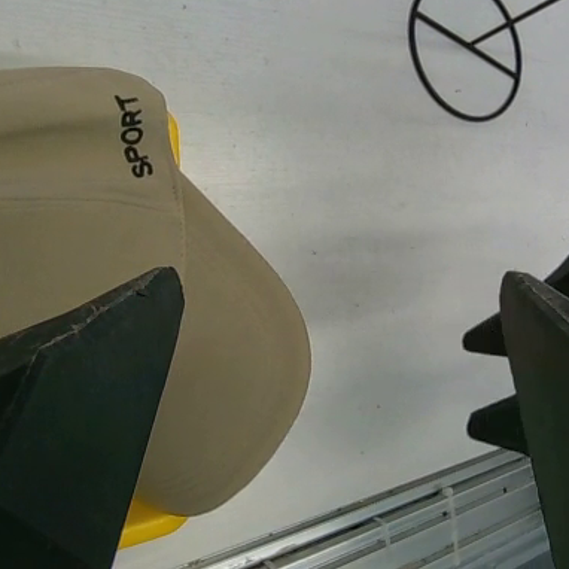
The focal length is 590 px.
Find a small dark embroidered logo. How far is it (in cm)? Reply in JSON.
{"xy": [130, 122], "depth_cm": 28.4}
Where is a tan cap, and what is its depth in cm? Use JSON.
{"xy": [40, 189], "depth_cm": 25.3}
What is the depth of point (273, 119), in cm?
44.8
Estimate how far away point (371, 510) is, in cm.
47.2
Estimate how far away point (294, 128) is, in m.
0.457
